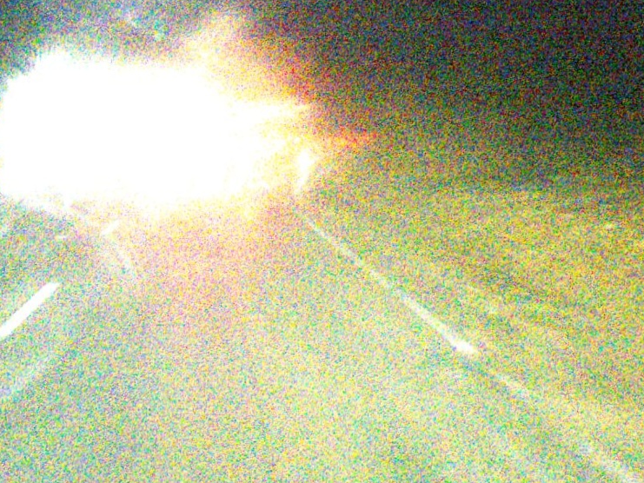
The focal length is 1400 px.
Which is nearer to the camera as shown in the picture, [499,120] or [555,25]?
[555,25]

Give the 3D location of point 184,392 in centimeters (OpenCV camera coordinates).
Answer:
(-83, 87, 854)

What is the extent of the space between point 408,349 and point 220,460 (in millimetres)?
4024

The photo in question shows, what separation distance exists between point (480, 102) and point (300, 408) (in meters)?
27.3

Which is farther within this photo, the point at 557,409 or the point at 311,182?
the point at 311,182

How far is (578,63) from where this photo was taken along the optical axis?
26.3 m

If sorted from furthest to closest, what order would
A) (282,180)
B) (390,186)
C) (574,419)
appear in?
1. (282,180)
2. (390,186)
3. (574,419)

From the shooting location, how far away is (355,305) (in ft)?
44.3

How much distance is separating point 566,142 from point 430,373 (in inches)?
744

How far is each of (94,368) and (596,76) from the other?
16654 mm

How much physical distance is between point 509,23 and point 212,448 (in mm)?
27475

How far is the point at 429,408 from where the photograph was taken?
27.2 ft

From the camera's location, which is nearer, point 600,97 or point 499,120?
point 600,97

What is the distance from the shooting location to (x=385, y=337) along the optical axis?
1122 cm

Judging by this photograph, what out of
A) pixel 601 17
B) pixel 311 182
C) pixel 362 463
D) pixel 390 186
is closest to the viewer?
pixel 362 463

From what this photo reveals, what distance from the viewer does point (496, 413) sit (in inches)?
320

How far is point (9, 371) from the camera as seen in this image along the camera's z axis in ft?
30.2

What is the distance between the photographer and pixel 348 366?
9.66 m

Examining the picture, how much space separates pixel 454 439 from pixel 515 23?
27188 millimetres

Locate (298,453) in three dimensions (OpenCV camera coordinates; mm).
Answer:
(-123, 1027, 7231)

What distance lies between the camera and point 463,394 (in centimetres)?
879

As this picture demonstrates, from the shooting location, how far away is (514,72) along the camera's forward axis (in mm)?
34462

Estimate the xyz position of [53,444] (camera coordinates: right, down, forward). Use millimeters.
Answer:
(-1408, 1011, 7369)
